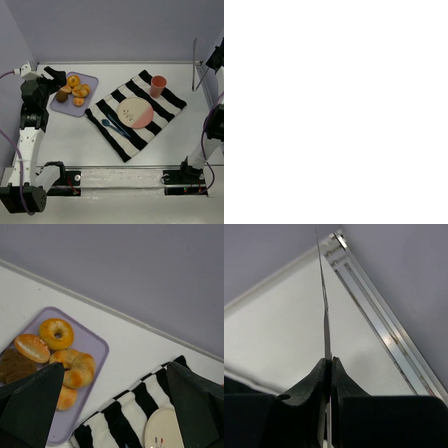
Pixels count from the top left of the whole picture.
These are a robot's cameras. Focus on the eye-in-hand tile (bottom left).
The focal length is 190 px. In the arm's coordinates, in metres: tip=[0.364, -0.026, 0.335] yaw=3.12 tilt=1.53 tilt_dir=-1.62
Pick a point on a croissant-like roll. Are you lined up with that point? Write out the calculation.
Croissant-like roll: at (77, 366)
Where the gripper would land, going straight down: (35, 431)
Offset right in the picture ≈ 0.048 m
Offset up in the picture ≈ 0.137 m
Picture right, in the arm's axes = (cos(yaw), sin(yaw)) = (cos(3.12), sin(3.12)) = (-1.000, 0.022)
Picture up, in the arm's axes = (-sin(yaw), cos(yaw)) = (-0.022, -1.000)
Move = offset right × picture right + offset up × picture up = 0.048 × (-1.000, 0.022) + 0.137 × (-0.022, -1.000) = (-0.051, -0.136) m
Goal = tip + move = (0.364, -0.026) + (-0.051, -0.136) = (0.313, -0.162) m
Distance to move = √((-0.051)² + (-0.136)²) = 0.145 m
Lined up (within 0.02 m)? 0.145 ≥ 0.02, so no
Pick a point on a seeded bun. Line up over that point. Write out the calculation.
Seeded bun: at (32, 347)
Where the gripper would land, going straight down: (35, 431)
Offset right in the picture ≈ -0.055 m
Offset up in the picture ≈ 0.155 m
Picture right, in the arm's axes = (cos(yaw), sin(yaw)) = (cos(3.12), sin(3.12)) = (-1.000, 0.022)
Picture up, in the arm's axes = (-sin(yaw), cos(yaw)) = (-0.022, -1.000)
Move = offset right × picture right + offset up × picture up = -0.055 × (-1.000, 0.022) + 0.155 × (-0.022, -1.000) = (0.052, -0.156) m
Goal = tip + move = (0.364, -0.026) + (0.052, -0.156) = (0.416, -0.182) m
Distance to move = √(0.052² + (-0.156)²) = 0.164 m
Lined up before moving (within 0.02 m)? 0.164 ≥ 0.02, so no
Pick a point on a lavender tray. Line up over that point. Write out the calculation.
Lavender tray: at (93, 339)
Where the gripper would land, going straight down: (35, 431)
Offset right in the picture ≈ 0.096 m
Offset up in the picture ≈ 0.261 m
Picture right, in the arm's axes = (cos(yaw), sin(yaw)) = (cos(3.12), sin(3.12)) = (-1.000, 0.022)
Picture up, in the arm's axes = (-sin(yaw), cos(yaw)) = (-0.022, -1.000)
Move = offset right × picture right + offset up × picture up = 0.096 × (-1.000, 0.022) + 0.261 × (-0.022, -1.000) = (-0.102, -0.259) m
Goal = tip + move = (0.364, -0.026) + (-0.102, -0.259) = (0.262, -0.285) m
Distance to move = √((-0.102)² + (-0.259)²) = 0.278 m
Lined up before moving (within 0.02 m)? 0.278 ≥ 0.02, so no
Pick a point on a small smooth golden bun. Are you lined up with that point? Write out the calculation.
Small smooth golden bun: at (67, 397)
Where the gripper would land, going straight down: (35, 431)
Offset right in the picture ≈ 0.043 m
Offset up in the picture ≈ 0.067 m
Picture right, in the arm's axes = (cos(yaw), sin(yaw)) = (cos(3.12), sin(3.12)) = (-1.000, 0.022)
Picture up, in the arm's axes = (-sin(yaw), cos(yaw)) = (-0.022, -1.000)
Move = offset right × picture right + offset up × picture up = 0.043 × (-1.000, 0.022) + 0.067 × (-0.022, -1.000) = (-0.044, -0.066) m
Goal = tip + move = (0.364, -0.026) + (-0.044, -0.066) = (0.320, -0.092) m
Distance to move = √((-0.044)² + (-0.066)²) = 0.079 m
Lined up (within 0.02 m)? 0.079 ≥ 0.02, so no
